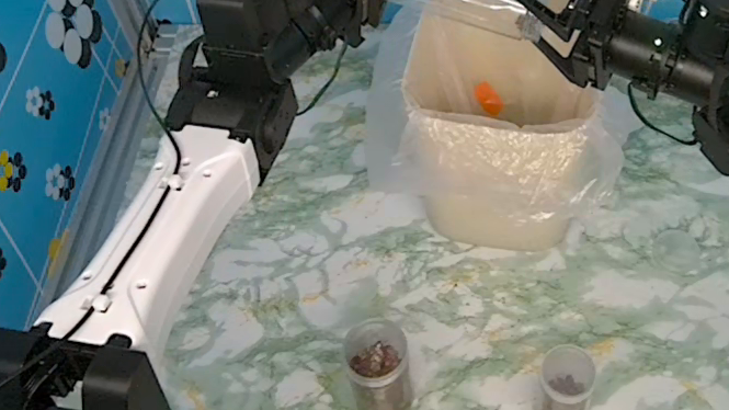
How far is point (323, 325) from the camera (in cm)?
93.8
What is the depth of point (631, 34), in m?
0.67
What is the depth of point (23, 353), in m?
0.43
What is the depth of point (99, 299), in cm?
46.4
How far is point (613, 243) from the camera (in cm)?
100.5
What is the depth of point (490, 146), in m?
0.78
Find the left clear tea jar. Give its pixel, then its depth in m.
(377, 349), 0.843 m
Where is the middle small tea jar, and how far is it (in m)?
(566, 390), 0.770 m
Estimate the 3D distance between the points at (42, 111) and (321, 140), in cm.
34.6
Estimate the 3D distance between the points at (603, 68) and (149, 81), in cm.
77.9
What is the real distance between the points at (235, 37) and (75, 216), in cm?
64.6
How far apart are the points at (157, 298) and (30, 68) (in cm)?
62.0
